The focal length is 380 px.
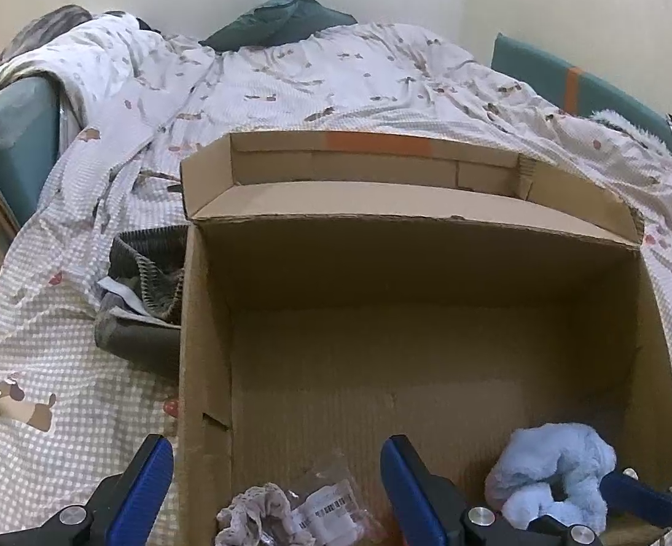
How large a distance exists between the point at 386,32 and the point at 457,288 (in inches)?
51.13

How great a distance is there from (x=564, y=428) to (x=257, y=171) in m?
0.305

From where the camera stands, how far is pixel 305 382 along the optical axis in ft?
0.755

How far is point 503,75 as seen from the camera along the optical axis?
0.987 meters

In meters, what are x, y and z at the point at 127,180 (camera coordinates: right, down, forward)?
(-0.267, -0.133, 0.437)

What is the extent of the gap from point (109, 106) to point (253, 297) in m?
0.561

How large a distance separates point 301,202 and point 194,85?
819mm

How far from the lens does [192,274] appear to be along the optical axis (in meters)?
0.147

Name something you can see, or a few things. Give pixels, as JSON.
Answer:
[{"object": "grey lace-trimmed scrunchie", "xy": [253, 542]}, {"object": "small clear plastic packet", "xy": [335, 507]}, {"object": "cardboard box", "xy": [207, 314]}]

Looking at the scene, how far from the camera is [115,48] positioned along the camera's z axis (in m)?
0.705

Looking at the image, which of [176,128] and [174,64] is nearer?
[176,128]

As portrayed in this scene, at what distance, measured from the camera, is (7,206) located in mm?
322

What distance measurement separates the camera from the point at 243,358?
23.2 cm

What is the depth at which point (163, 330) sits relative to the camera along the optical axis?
0.785ft

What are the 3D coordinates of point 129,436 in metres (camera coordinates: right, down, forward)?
(-0.141, 0.110, 0.214)

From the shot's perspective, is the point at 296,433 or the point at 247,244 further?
the point at 296,433

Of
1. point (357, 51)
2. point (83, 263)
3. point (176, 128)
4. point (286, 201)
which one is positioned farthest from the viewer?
point (357, 51)

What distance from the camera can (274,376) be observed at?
22.9cm
